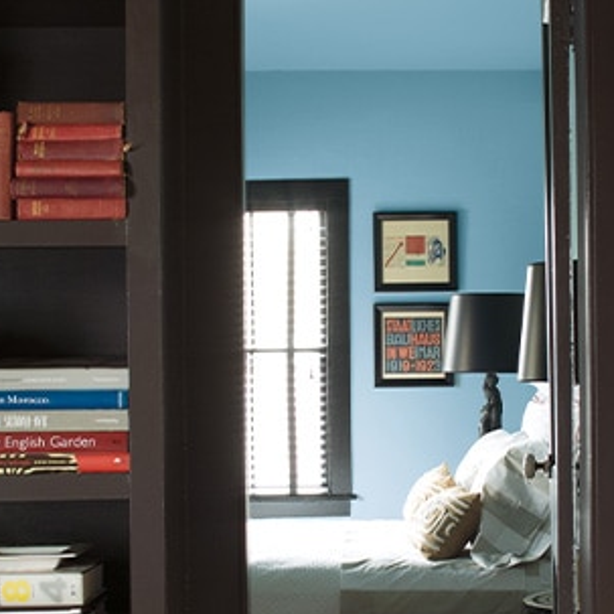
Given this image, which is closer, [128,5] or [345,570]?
[128,5]

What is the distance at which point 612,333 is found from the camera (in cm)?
220

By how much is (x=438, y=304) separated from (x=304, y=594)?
2.58 metres

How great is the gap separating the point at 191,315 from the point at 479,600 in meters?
2.05

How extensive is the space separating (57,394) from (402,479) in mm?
4565

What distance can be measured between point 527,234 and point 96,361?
444cm

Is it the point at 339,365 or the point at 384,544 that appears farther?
the point at 339,365

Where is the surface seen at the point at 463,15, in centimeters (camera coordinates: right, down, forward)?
(63, -118, 529)

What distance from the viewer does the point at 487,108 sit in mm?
6316

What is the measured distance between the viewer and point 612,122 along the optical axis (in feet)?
7.20

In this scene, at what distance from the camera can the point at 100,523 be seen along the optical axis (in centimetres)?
224

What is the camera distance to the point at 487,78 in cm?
630

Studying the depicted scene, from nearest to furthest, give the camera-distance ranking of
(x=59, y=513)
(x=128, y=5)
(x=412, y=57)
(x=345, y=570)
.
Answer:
1. (x=128, y=5)
2. (x=59, y=513)
3. (x=345, y=570)
4. (x=412, y=57)

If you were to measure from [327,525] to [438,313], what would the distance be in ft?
5.75

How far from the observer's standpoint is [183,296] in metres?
2.20

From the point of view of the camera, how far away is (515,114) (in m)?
6.30

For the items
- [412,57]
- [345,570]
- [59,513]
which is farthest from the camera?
[412,57]

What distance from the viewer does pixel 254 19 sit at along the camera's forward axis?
17.7ft

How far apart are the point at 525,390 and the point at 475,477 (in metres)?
2.05

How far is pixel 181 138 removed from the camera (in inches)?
86.3

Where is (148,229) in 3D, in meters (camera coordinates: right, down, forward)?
(-0.23, -0.11, 1.91)

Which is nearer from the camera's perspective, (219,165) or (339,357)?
(219,165)

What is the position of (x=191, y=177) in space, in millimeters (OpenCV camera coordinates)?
(-192, -217, 2212)
